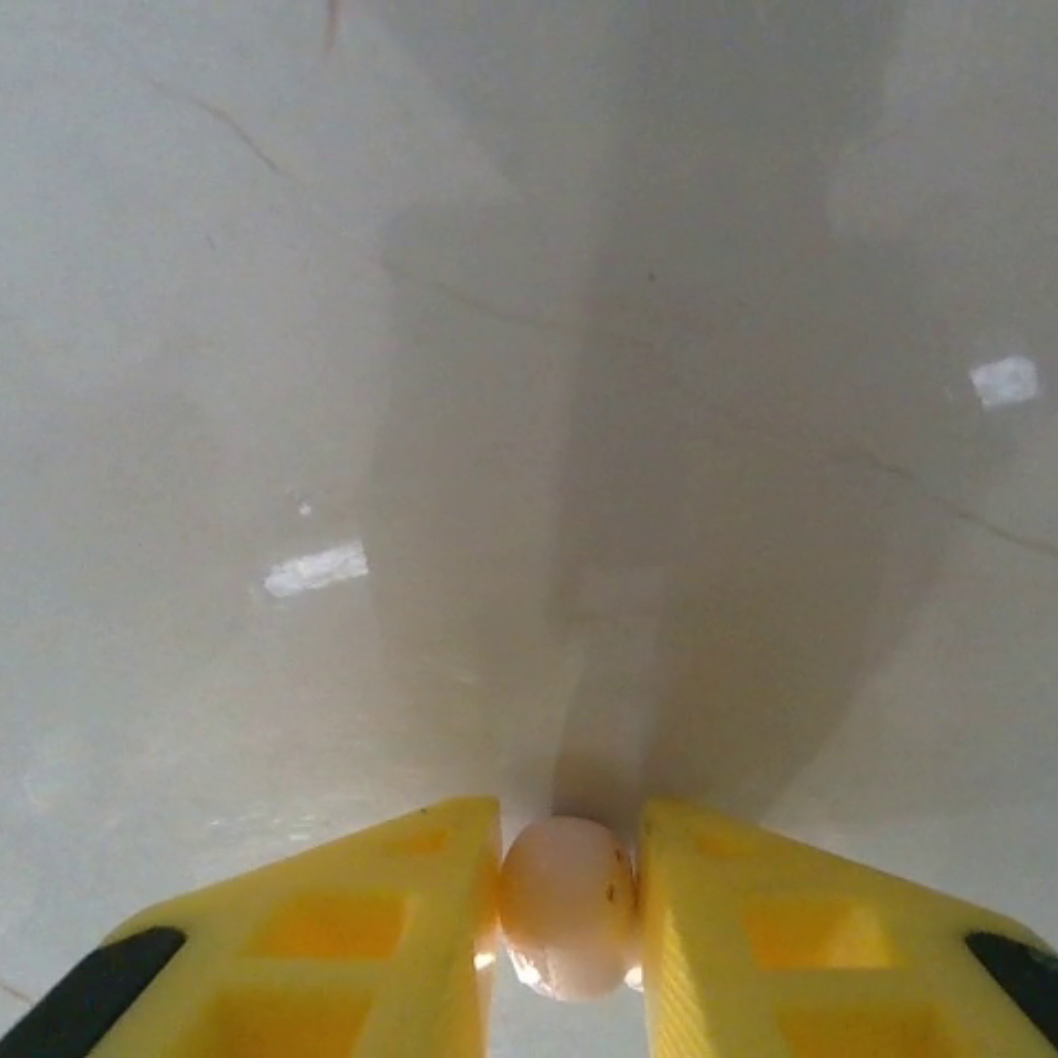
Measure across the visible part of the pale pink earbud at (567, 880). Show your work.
Real span ≈ 1.9 cm
Edges: (563, 815), (575, 1000)
Span in pixels = √((575 − 563)² + (1000 − 815)²) = 185 px
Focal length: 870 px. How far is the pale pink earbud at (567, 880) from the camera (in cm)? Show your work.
Depth = focal length × real span / span in pixels = 870 × 1.9 / 185 = 8.9 cm
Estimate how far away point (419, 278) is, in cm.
6.5
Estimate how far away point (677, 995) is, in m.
0.07
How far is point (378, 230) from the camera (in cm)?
6.3
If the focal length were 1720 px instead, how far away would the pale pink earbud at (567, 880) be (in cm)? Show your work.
Depth = focal length × real span / span in pixels = 1720 × 1.9 / 185 = 17.7 cm
